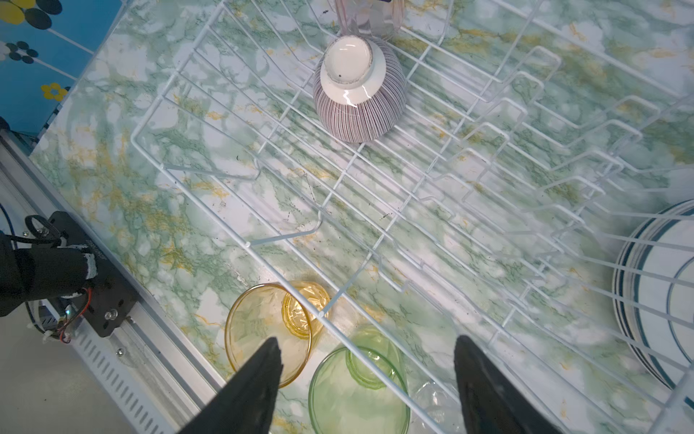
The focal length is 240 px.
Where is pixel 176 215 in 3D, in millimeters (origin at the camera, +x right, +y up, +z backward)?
(-275, -7, -348)

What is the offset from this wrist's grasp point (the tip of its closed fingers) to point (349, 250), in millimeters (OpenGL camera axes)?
(-20, 4, -207)

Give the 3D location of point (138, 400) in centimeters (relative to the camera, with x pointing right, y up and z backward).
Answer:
(-30.6, -23.7, -32.2)

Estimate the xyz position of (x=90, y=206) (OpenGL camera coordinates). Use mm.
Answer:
(-428, 6, -374)

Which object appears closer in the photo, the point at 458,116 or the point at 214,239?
the point at 458,116

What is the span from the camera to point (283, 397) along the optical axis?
0.295 meters

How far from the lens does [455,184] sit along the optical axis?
0.948 ft

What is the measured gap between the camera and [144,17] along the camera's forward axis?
1.318 ft

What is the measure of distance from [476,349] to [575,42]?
0.369 metres

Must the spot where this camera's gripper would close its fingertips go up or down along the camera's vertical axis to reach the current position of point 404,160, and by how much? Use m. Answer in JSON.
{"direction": "up", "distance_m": 0.109}

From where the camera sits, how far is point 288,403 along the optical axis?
29.3cm

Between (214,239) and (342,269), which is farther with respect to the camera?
(214,239)

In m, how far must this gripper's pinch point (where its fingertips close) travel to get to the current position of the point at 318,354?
0.236

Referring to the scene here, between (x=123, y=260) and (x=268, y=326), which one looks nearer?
(x=268, y=326)

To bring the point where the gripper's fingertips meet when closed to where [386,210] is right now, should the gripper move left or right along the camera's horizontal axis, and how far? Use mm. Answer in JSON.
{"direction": "right", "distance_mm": 26}

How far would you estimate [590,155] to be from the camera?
0.269m

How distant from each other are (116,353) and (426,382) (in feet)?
1.372

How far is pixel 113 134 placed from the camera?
1.259 feet

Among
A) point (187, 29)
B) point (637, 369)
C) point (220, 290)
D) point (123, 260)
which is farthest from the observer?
point (187, 29)

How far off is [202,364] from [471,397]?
14.53 inches

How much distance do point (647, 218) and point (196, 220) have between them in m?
0.541

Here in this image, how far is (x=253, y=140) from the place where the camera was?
0.341 meters

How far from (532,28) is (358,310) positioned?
1.241ft

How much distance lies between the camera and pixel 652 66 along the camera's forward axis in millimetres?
268

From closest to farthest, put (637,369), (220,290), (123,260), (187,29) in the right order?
(637,369) → (220,290) → (123,260) → (187,29)

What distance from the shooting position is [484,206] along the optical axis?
11.05 inches

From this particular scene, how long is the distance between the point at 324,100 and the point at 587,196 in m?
0.299
